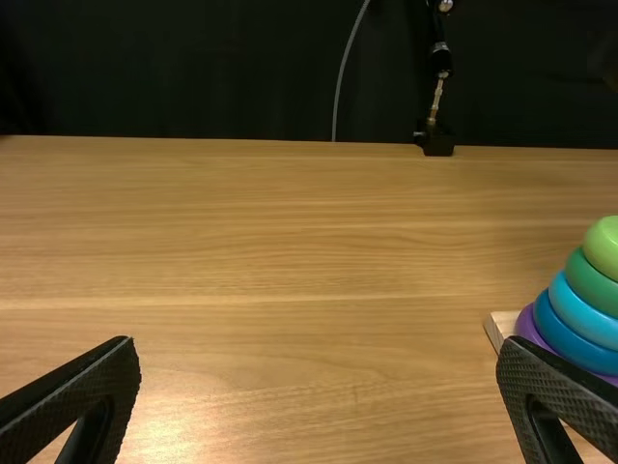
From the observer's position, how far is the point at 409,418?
0.236m

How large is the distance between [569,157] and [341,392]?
603mm

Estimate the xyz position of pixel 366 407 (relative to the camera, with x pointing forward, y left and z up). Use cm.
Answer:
(24.0, -3.5, -11.3)

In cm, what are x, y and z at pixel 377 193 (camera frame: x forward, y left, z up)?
(47.8, -8.2, 4.6)

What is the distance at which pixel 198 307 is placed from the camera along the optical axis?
0.302m

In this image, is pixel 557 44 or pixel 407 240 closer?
pixel 407 240

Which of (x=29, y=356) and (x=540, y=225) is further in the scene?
(x=540, y=225)

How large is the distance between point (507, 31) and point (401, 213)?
0.438 m

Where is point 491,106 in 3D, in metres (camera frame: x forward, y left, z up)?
(0.705, -0.337, 0.231)

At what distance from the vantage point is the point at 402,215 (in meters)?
0.439

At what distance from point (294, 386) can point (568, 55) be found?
0.747 metres

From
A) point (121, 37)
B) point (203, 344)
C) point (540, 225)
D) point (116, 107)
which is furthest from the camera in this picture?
point (116, 107)

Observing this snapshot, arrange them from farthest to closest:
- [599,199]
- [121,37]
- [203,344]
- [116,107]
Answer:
[116,107]
[121,37]
[599,199]
[203,344]

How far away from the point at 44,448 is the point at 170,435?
19.1 cm

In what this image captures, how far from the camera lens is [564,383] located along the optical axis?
0.213ft

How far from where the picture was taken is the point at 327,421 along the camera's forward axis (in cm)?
23.1

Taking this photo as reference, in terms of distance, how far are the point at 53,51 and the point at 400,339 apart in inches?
25.46

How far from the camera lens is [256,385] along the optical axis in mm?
249

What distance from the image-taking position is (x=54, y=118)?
0.624m

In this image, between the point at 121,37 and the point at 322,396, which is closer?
the point at 322,396

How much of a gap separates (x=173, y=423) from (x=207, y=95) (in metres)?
0.535

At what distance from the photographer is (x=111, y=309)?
11.60 inches

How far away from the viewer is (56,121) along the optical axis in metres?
0.627
